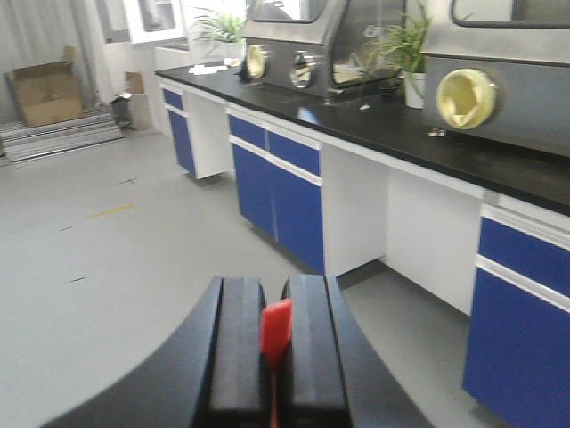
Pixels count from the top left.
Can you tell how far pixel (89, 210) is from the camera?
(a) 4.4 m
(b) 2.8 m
(b)
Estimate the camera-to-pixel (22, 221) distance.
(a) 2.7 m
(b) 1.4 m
(a)
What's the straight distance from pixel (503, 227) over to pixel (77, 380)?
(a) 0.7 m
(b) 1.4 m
(b)
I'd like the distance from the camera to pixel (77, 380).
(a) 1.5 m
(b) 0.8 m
(a)
